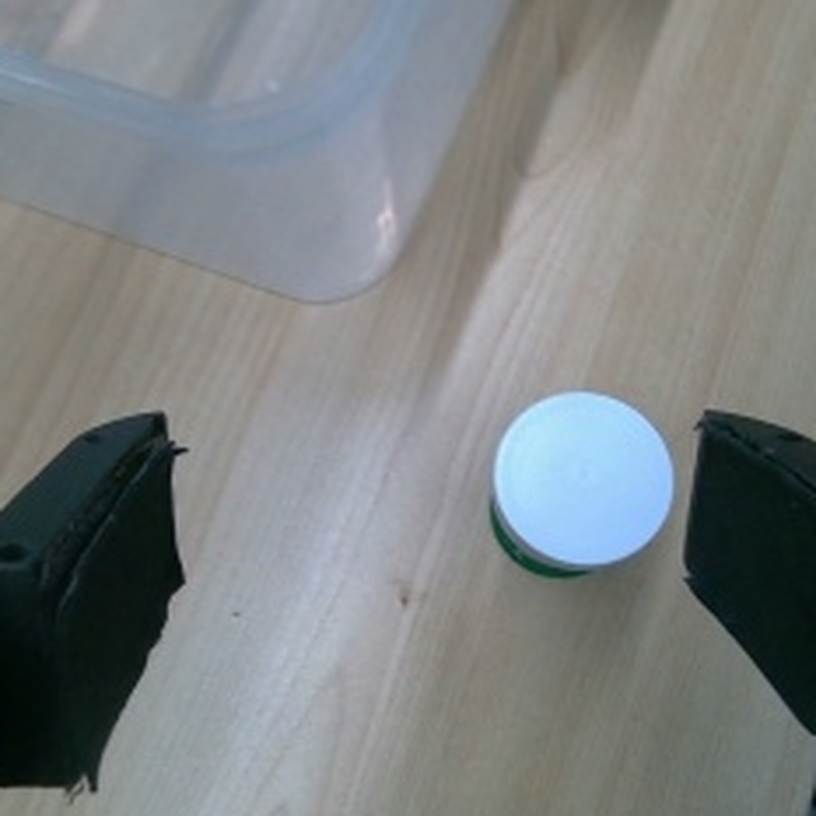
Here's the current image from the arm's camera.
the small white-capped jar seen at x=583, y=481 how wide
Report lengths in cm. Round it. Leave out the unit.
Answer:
4
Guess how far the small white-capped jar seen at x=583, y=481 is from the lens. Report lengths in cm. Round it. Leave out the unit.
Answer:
17
